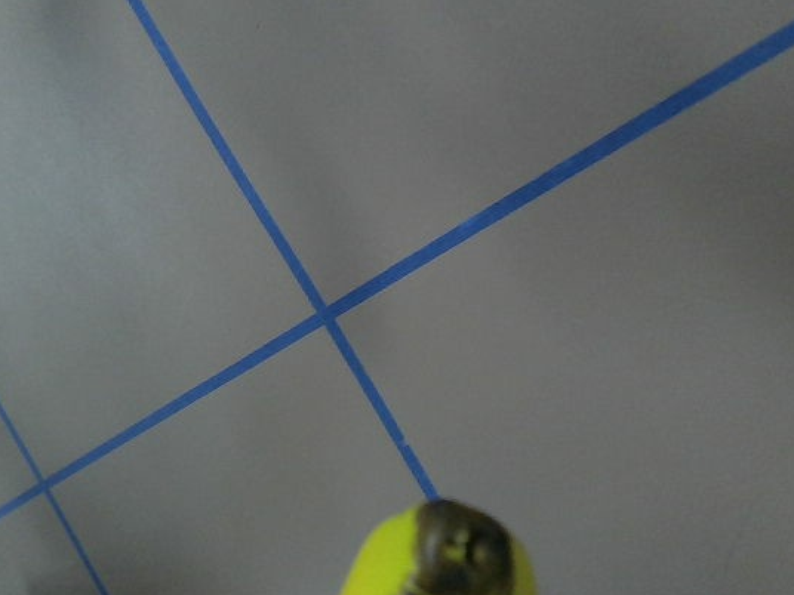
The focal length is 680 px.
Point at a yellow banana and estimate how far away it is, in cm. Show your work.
Position in the image: (440, 570)
Edge pixels: (353, 567), (531, 567)
Span in the image = 531 - 353 = 178 px
Physical span ~ 3.8 cm
Depth = focal length * physical span / span in the image = 680 * 3.8 / 178 = 14.5 cm
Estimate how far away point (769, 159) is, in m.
0.332
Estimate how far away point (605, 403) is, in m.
0.398
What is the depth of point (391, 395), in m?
0.467
